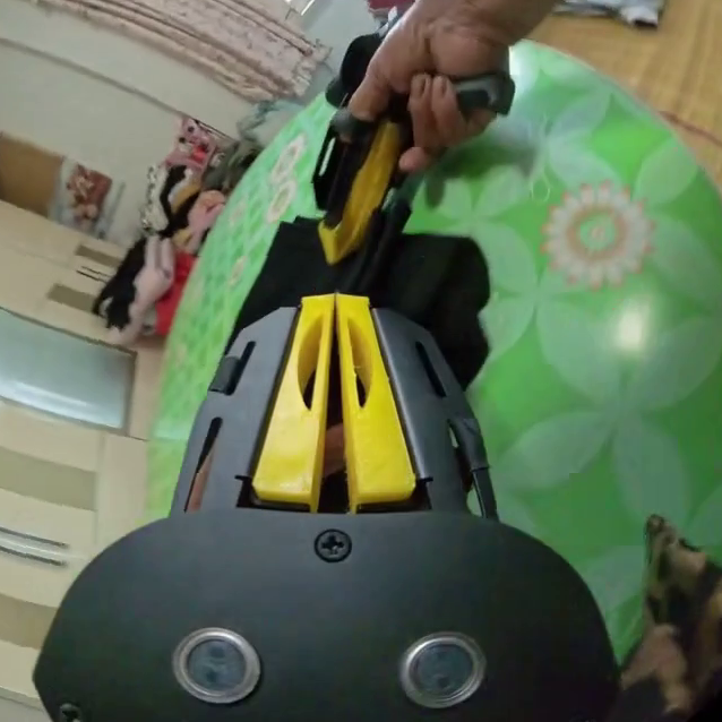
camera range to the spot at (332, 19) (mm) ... 1297
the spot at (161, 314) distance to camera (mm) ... 1286
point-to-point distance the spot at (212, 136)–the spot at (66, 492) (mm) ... 2197
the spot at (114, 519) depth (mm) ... 799
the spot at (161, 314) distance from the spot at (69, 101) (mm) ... 1742
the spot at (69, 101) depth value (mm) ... 1006
